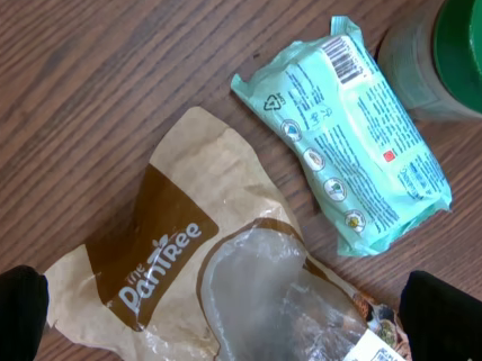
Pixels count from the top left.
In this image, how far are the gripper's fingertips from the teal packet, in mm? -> 136 mm
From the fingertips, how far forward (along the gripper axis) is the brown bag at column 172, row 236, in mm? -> 80 mm
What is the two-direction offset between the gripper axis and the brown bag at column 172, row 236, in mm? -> 23 mm left / 46 mm down
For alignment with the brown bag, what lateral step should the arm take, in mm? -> 23 mm left
